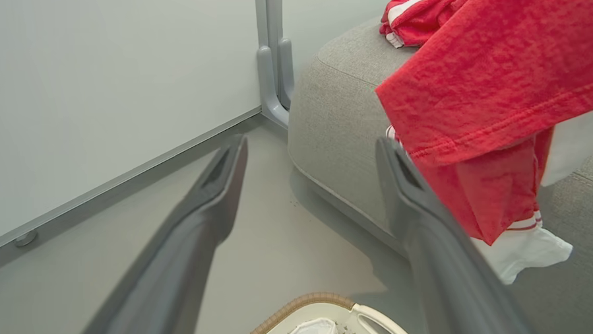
Question: Let me know the depth of the point at (49,65).
a: 23.9 centimetres b: 44.8 centimetres
Answer: b

Question: What depth does the camera see the point at (442,220) at?
a: 5.1 centimetres b: 8.0 centimetres c: 20.0 centimetres d: 12.7 centimetres
Answer: b

Question: What distance separates the point at (200,45) from the camera?
a: 6.6 centimetres b: 28.8 centimetres c: 60.2 centimetres d: 13.8 centimetres
Answer: c

Question: What is the direct line distance between the point at (580,206) and the point at (95,232)?
a: 147.3 centimetres b: 35.5 centimetres c: 72.3 centimetres d: 17.4 centimetres
Answer: c

Question: From this vantage point, how far off is the point at (95,232)?
a: 132.5 centimetres b: 90.3 centimetres c: 41.9 centimetres d: 61.5 centimetres
Answer: d

Question: Distance of the point at (442,220) relative to the point at (49,65)?
a: 121.5 centimetres b: 56.1 centimetres
Answer: b

Question: Please identify which of the point at (139,207) and the point at (32,310) is nearest the camera.
a: the point at (139,207) b: the point at (32,310)
Answer: b

